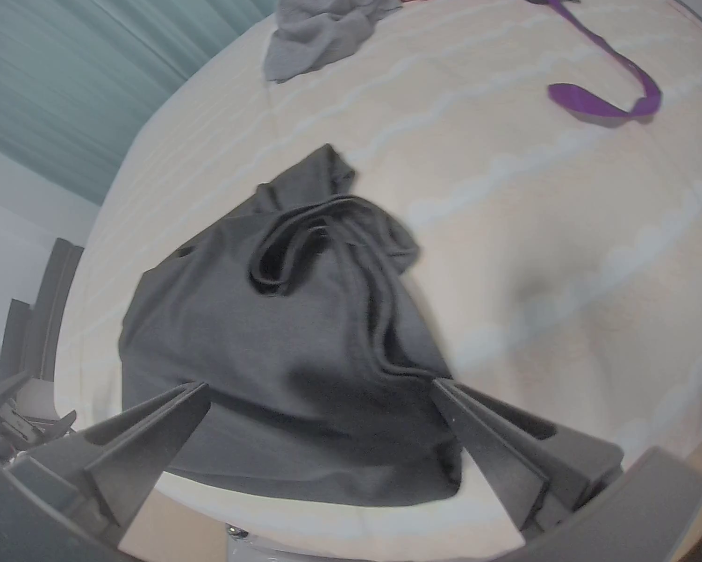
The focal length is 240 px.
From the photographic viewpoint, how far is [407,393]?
0.105 metres

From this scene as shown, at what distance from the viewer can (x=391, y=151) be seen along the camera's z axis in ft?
0.519

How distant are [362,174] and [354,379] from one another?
13.2cm

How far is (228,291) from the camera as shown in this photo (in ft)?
0.499

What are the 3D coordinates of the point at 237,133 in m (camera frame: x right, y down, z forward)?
(-0.146, -0.197, 0.264)

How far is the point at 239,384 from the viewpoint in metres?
0.127

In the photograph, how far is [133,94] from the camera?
88.1cm

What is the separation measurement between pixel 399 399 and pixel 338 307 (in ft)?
0.174

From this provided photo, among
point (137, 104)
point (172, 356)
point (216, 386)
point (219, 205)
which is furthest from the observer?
point (137, 104)

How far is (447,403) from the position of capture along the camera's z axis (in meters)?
0.084

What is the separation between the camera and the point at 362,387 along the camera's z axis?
0.111 metres

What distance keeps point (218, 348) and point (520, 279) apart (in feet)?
0.582

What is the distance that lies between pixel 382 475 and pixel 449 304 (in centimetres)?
8.4

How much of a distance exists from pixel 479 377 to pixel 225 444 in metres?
0.143

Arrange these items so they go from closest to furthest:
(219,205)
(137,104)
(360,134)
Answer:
(360,134), (219,205), (137,104)

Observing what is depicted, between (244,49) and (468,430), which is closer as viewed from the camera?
(468,430)

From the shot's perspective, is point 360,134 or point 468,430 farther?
point 360,134

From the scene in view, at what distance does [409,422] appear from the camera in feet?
0.325

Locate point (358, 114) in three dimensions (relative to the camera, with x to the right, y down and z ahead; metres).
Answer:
(0.011, -0.143, 0.183)

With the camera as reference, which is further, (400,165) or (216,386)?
(400,165)

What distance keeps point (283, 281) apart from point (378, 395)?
0.256 ft

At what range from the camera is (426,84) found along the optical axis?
0.164 metres

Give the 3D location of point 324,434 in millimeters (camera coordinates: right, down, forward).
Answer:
(-11, 74, 106)
